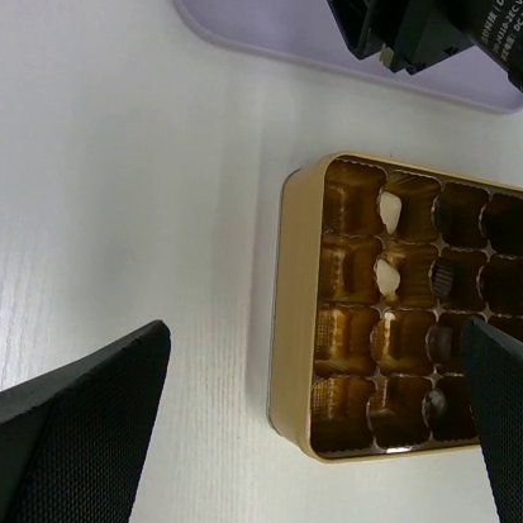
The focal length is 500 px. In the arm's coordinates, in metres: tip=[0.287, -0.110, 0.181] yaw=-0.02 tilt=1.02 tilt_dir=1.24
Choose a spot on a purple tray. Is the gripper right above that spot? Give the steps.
Purple tray: at (265, 8)
Going straight down, the gripper lands at: (185, 315)
Offset right in the image ≈ 0.046 m
Offset up in the image ≈ 0.202 m
Image right, in the arm's axes = (cos(yaw), sin(yaw)) = (cos(-0.02), sin(-0.02)) = (1.000, -0.020)
Image up, in the arm's axes = (-sin(yaw), cos(yaw)) = (0.020, 1.000)
Move = offset right · image right + offset up · image up = 0.046 · (1.000, -0.020) + 0.202 · (0.020, 1.000) = (0.050, 0.201) m
Goal = tip + move = (0.287, -0.110) + (0.050, 0.201) = (0.337, 0.091) m
Length of the move = √(0.050² + 0.201²) = 0.207 m
Lined up (within 0.02 m)? 0.207 ≥ 0.02, so no
